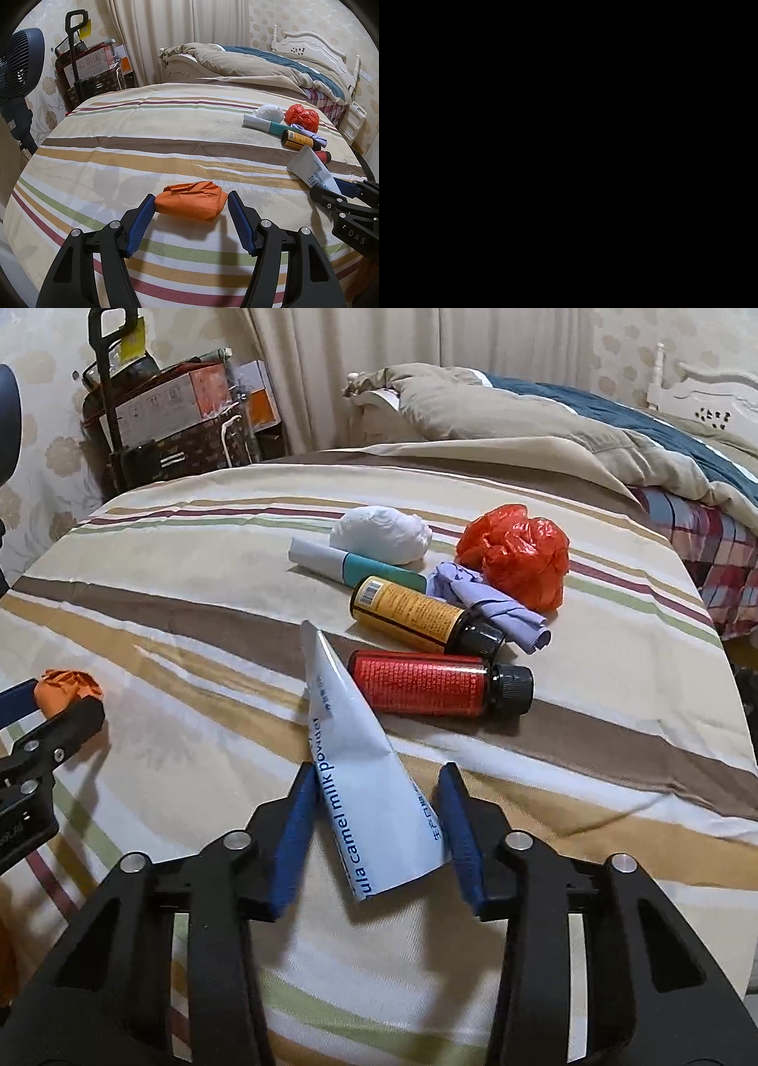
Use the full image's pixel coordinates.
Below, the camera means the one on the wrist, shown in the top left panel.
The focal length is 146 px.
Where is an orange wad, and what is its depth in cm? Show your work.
Location: (191, 204)
Opposite edges: (156, 196), (225, 203)
Span in pixels = √((225 - 156)² + (203 - 196)²) = 69 px
Actual span ≈ 5.4 cm
Distance = focal length · actual span / span in pixels = 146 · 5.4 / 69 = 11.4 cm
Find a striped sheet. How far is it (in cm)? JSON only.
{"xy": [142, 132], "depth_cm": 22.1}
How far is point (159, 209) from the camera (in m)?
0.111
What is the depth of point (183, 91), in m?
0.326
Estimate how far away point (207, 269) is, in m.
0.094
